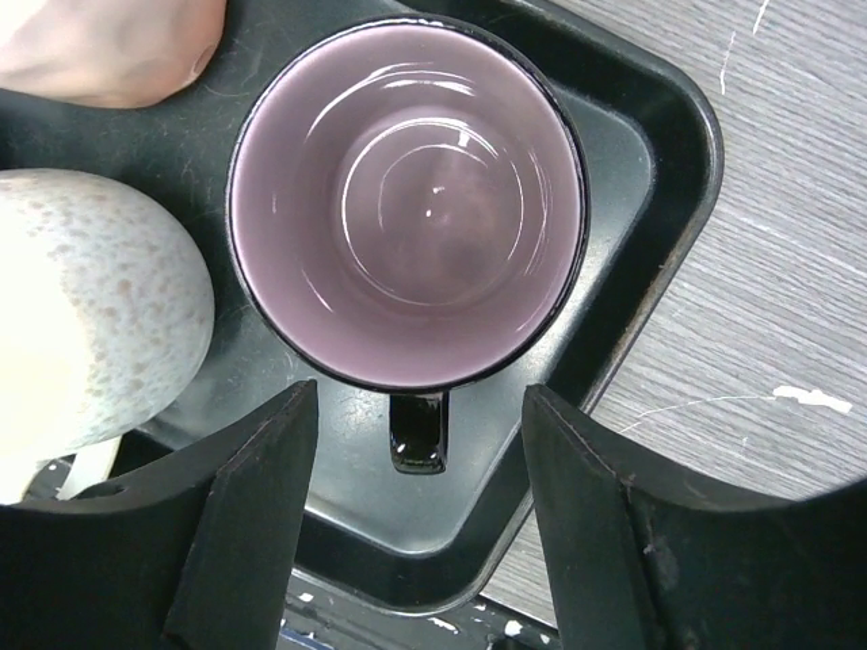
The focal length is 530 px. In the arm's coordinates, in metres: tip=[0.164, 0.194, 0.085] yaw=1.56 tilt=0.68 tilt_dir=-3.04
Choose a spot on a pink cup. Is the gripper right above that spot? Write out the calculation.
Pink cup: at (109, 48)
Spot straight below the gripper: (418, 394)
Offset right in the image ≈ -0.089 m
Offset up in the image ≈ 0.096 m
Image right, in the arm's axes = (cos(yaw), sin(yaw)) = (cos(1.56), sin(1.56)) = (0.011, 1.000)
Image up, in the arm's axes = (-sin(yaw), cos(yaw)) = (-1.000, 0.011)
Move = offset right * image right + offset up * image up = -0.089 * (0.011, 1.000) + 0.096 * (-1.000, 0.011) = (-0.097, -0.088) m
Target = tip + move = (0.164, 0.194) + (-0.097, -0.088) = (0.067, 0.106) m
Distance to move = sqrt((-0.097)^2 + (-0.088)^2) = 0.131 m
Lined up (within 0.02 m)? 0.131 >= 0.02, so no
